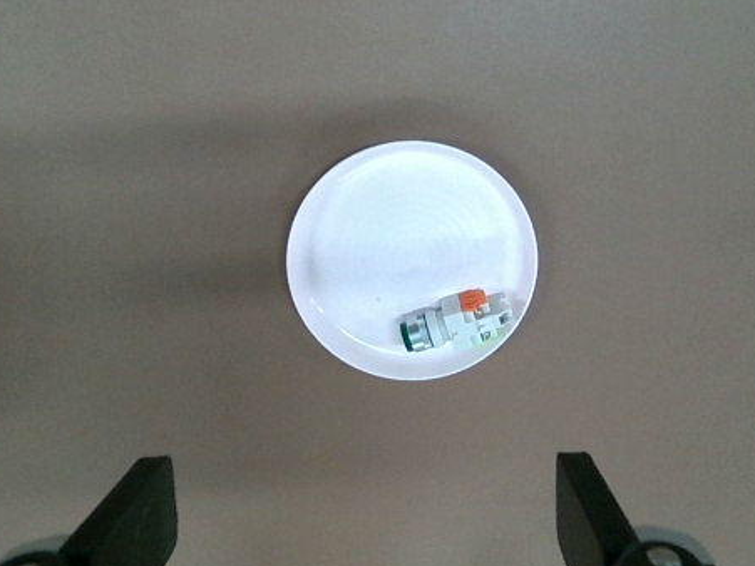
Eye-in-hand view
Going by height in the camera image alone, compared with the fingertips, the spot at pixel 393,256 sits higher.
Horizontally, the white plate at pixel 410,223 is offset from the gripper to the right.
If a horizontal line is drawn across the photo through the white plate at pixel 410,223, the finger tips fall below it.
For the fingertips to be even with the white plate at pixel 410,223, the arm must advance 12.6 in.
